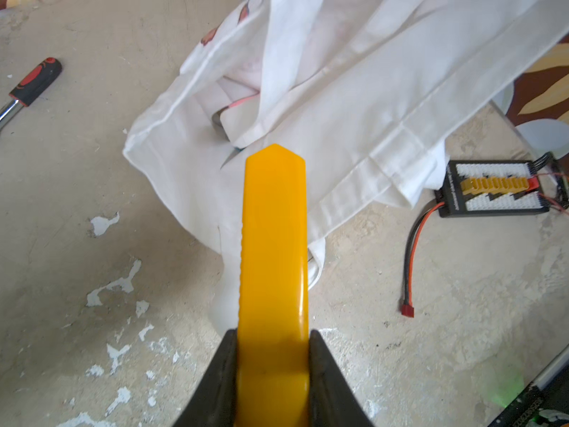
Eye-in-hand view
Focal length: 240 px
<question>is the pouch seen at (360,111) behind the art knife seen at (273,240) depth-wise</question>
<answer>yes</answer>
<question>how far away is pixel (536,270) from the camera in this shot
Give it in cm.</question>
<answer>31.4 cm</answer>
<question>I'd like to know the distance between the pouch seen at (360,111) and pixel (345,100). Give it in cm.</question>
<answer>1.5 cm</answer>
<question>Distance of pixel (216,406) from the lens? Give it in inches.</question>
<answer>2.4 in</answer>
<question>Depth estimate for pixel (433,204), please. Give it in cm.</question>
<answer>31.9 cm</answer>
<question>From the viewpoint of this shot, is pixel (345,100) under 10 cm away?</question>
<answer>no</answer>
